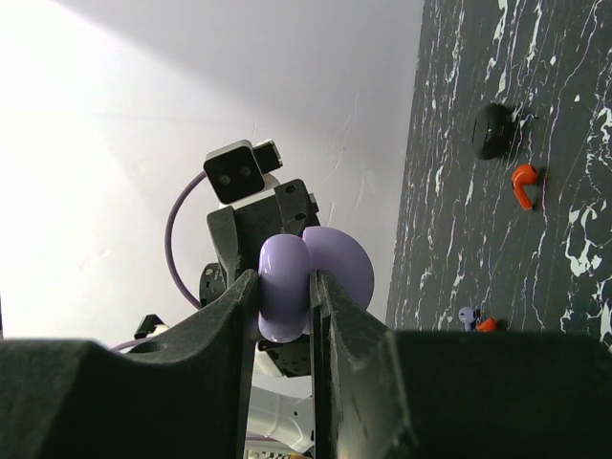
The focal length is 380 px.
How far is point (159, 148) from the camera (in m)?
0.81
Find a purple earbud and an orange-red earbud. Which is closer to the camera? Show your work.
Purple earbud: at (283, 255), depth ~ 14.3 cm
Orange-red earbud: at (526, 174), depth ~ 26.5 cm
Comparison: 14.3 < 26.5
Closer: purple earbud
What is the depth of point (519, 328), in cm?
27.2
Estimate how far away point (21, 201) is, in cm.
83.6
